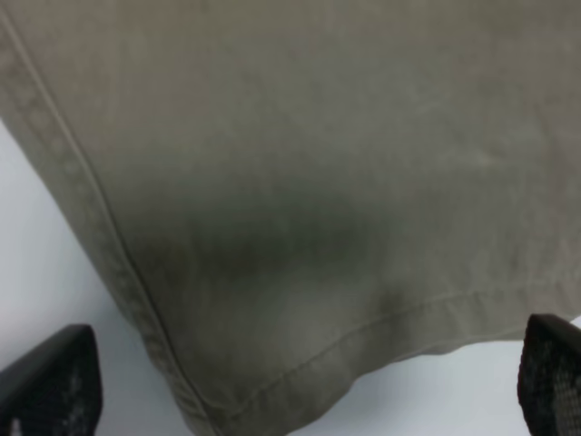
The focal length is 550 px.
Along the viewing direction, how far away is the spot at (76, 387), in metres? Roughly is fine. 0.11 m
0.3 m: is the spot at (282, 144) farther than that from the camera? No
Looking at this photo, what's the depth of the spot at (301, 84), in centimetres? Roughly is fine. 14 cm
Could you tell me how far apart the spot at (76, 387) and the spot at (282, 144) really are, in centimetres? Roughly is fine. 7 cm
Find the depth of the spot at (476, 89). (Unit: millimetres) 147 mm
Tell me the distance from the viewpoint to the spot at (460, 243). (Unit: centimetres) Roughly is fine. 17 cm
